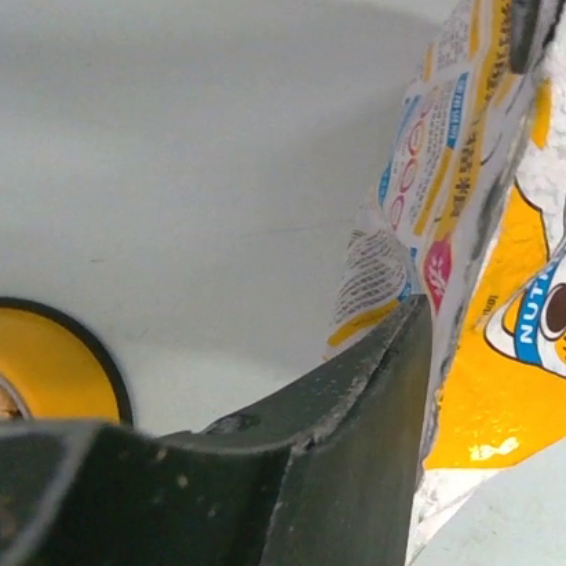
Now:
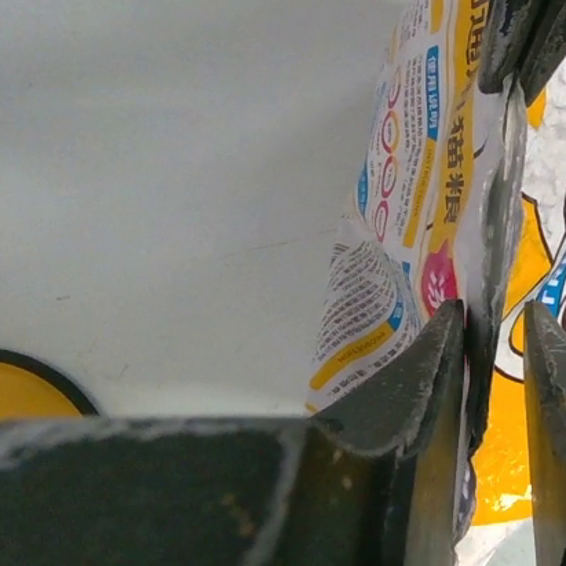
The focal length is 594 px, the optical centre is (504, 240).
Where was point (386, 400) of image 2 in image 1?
on the gripper
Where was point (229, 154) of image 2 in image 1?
[261, 144]
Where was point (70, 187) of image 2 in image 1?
[114, 161]
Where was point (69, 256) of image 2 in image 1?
[106, 223]
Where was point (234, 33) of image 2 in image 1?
[277, 36]
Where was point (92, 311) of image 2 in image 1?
[122, 275]
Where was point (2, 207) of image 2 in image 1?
[51, 173]
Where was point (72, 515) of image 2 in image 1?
on the gripper
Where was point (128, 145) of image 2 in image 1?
[171, 127]
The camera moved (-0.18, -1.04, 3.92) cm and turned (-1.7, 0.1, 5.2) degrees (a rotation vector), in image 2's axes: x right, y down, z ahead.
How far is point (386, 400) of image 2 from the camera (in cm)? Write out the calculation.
Same point in image 1: it moves with the camera, so can't triangulate
Depth ≈ 8.4 cm
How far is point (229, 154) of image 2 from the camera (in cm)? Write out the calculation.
Same point in image 1: (261, 144)
Lens distortion: small
With the camera's turn undone = (261, 144) rotated by (1.7, -0.1, -5.2) degrees = (250, 148)
Shift in x = 250 − 229 = 21 px
Pixels from centre = 250 − 504 = -254 px
Depth = (focal length × move right − pixels from centre × move ahead) / shift = (594 × (-0.18) − (-254) × 3.92) / 21 = (-106.92 − (-995.68)) / 21 = 888.76 / 21 = 42.3 cm
